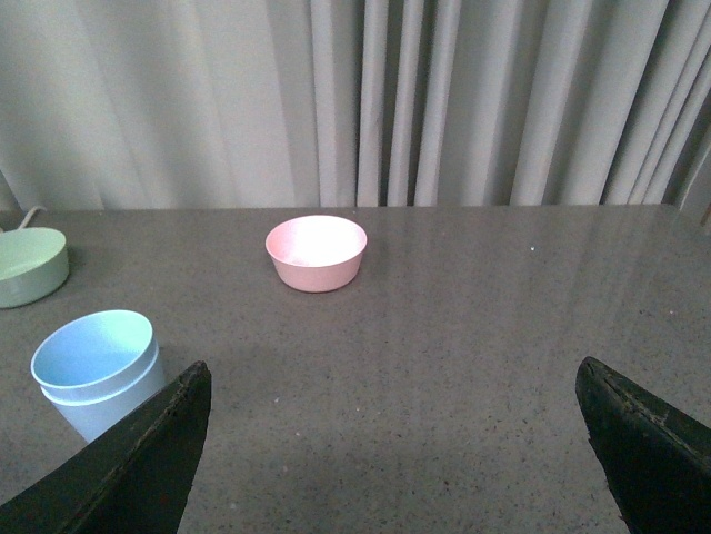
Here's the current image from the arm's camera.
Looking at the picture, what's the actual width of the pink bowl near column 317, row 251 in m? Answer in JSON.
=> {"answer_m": 0.11}
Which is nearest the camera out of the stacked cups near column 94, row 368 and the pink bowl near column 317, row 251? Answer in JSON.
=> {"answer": "stacked cups"}
